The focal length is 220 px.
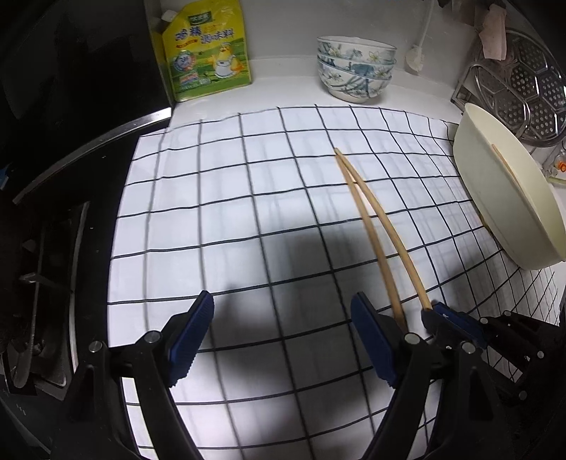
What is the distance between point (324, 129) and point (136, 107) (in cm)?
27.4

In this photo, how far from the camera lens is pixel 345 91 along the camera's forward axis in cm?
25.0

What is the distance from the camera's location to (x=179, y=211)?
0.172 metres

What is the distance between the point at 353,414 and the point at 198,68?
1.451 ft

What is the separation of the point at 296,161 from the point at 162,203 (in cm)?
13.4

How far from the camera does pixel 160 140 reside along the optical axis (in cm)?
20.3

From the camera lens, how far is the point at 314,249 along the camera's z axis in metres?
0.165

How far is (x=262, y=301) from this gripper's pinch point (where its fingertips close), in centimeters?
2.3

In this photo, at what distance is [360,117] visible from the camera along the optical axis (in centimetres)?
23.5

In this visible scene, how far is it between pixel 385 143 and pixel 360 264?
16.7cm

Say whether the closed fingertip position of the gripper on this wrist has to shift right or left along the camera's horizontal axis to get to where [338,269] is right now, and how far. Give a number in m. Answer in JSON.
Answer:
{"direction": "right", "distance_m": 0.042}

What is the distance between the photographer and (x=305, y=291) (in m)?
0.150

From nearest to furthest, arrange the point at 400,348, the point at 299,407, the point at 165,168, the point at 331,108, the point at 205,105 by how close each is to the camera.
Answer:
the point at 400,348
the point at 299,407
the point at 165,168
the point at 331,108
the point at 205,105

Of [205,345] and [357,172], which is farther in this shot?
[357,172]

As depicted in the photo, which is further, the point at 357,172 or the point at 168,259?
the point at 357,172

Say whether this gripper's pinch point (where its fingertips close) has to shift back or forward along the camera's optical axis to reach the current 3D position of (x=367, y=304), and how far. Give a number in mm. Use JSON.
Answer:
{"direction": "back", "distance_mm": 31}

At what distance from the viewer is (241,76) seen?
0.275 m

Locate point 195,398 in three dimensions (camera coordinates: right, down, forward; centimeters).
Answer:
(-6.0, 11.1, 11.0)

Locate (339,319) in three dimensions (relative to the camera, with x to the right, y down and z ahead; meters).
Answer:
(0.040, 0.058, 0.142)

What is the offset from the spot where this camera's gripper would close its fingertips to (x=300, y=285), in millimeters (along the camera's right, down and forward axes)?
(13, -1, 22)

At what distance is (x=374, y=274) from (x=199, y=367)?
5.76 inches

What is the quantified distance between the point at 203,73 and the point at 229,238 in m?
0.277

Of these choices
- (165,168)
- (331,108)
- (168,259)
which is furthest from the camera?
(331,108)

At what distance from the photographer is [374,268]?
0.521 ft

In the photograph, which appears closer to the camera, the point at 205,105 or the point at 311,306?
the point at 311,306

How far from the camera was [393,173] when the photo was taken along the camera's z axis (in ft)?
0.676

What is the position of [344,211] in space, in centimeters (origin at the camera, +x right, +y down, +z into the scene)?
(5.4, -2.3, 18.2)
